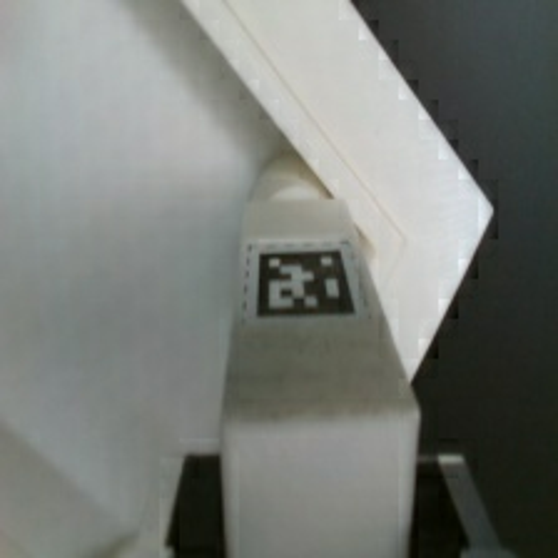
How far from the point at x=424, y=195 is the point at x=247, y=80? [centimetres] Estimated: 5.8 cm.
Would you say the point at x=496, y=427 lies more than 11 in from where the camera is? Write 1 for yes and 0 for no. 0
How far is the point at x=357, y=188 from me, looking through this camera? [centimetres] Maybe 12.1 cm.
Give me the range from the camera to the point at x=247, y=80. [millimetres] It's roughly 113 mm from the lens.
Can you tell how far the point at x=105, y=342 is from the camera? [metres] Around 0.156 m.
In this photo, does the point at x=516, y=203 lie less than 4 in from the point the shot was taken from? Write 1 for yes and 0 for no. 0
